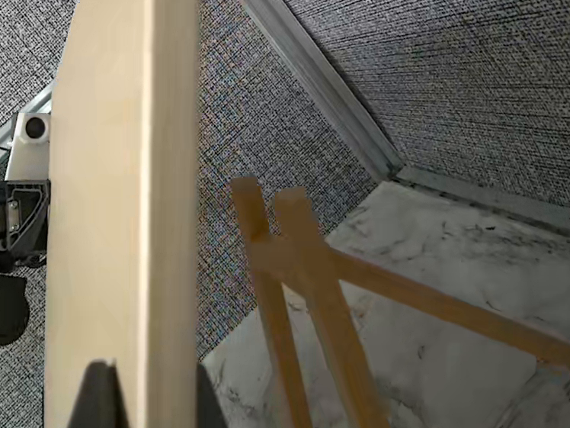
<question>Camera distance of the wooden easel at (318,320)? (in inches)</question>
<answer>11.1</answer>
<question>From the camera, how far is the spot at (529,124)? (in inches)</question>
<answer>19.7</answer>
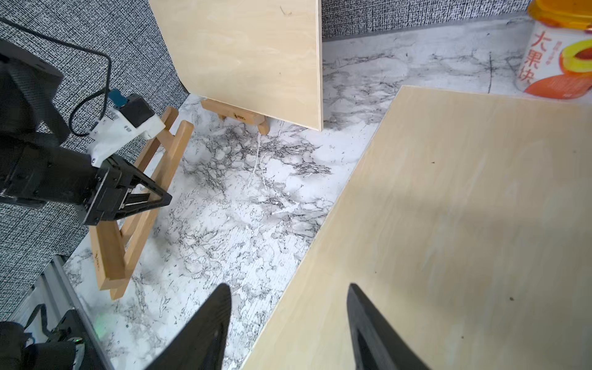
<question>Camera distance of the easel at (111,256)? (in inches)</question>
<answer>11.6</answer>
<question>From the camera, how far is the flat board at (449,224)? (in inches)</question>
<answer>9.3</answer>
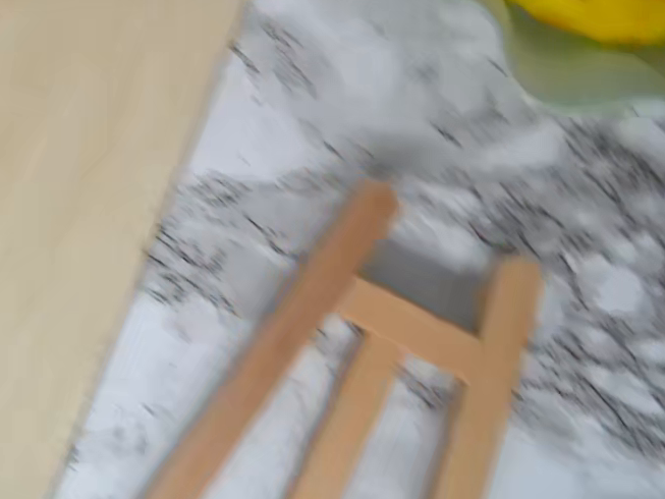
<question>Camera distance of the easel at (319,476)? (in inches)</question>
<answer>12.6</answer>
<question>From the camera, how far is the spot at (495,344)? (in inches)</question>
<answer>12.3</answer>
